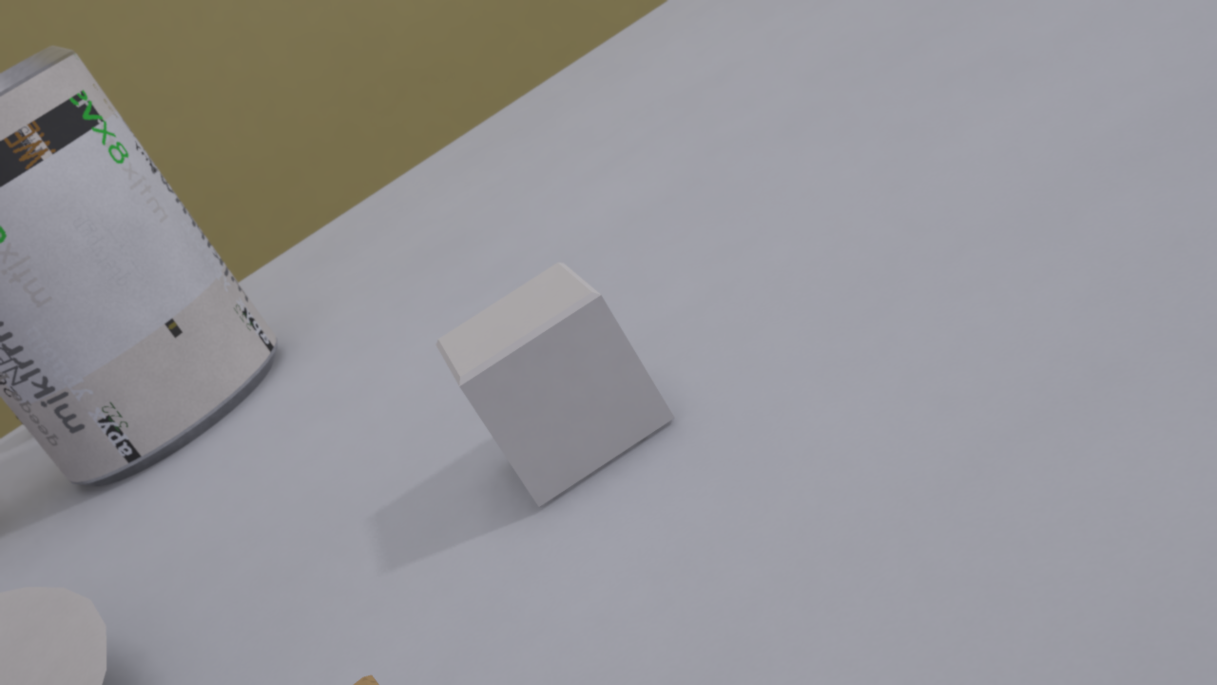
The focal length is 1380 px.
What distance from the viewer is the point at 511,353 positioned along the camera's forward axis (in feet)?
0.754

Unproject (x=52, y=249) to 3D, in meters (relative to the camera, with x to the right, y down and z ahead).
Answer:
(-0.148, -0.025, 0.367)

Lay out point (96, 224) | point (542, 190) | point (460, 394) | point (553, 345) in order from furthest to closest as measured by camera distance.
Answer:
point (542, 190), point (96, 224), point (460, 394), point (553, 345)

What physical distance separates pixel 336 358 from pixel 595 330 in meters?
0.174

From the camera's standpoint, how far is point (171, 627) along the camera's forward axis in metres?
0.281

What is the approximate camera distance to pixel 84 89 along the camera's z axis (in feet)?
1.253

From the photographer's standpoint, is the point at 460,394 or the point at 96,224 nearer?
the point at 460,394

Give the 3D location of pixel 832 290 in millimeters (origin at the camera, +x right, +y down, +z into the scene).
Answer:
(41, -10, 254)

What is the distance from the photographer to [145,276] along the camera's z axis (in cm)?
38.1

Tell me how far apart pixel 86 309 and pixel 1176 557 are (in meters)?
0.304

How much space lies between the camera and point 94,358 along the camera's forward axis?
0.377 m

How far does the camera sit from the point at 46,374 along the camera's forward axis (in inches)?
14.86

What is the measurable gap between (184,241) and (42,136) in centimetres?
4.9

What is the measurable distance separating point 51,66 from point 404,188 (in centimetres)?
19.1

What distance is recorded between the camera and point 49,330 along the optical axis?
37.2cm

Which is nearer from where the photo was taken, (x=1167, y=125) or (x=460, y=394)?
(x=1167, y=125)

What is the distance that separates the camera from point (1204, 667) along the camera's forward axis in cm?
13.4

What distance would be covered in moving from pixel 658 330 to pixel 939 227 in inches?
2.40

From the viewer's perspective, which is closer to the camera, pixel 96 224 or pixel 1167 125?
pixel 1167 125

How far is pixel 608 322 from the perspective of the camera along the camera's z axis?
0.764 feet

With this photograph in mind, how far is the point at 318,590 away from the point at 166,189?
184 millimetres

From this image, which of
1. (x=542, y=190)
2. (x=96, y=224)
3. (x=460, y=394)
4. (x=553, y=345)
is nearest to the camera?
(x=553, y=345)

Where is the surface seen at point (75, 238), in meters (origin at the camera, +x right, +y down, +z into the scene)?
(-0.143, -0.028, 0.370)
